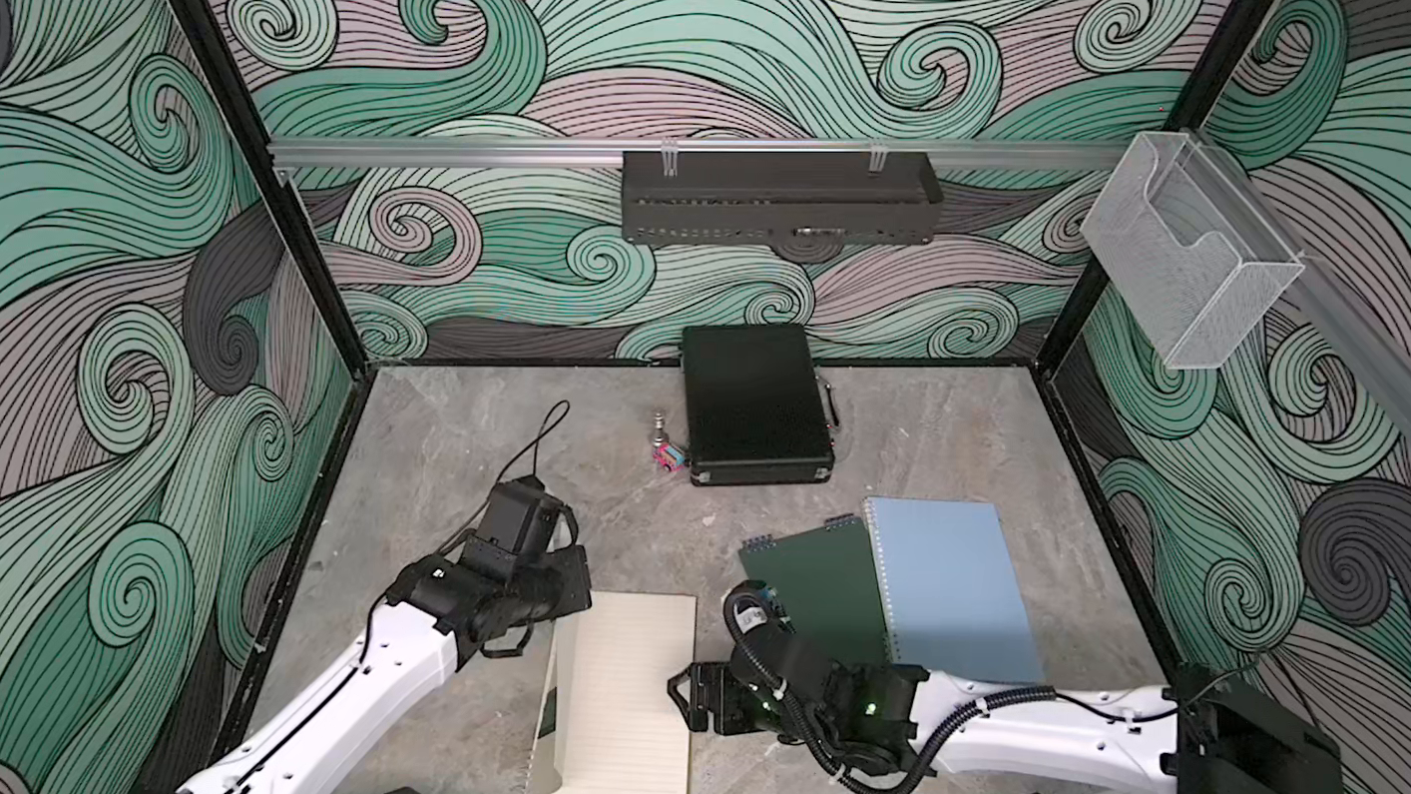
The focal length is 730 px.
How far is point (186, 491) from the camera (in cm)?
84.8
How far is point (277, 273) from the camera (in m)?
1.04
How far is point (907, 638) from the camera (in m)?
0.91
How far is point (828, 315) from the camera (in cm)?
121.1
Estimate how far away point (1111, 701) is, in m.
0.48
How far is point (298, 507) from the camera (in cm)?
109.5
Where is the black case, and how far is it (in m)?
(752, 396), 1.118 m
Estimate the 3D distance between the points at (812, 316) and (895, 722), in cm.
77.7
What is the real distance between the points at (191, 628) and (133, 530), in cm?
15.3
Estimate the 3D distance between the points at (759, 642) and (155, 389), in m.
0.70
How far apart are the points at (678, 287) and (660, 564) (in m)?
0.44
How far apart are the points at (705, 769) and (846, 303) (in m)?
0.74
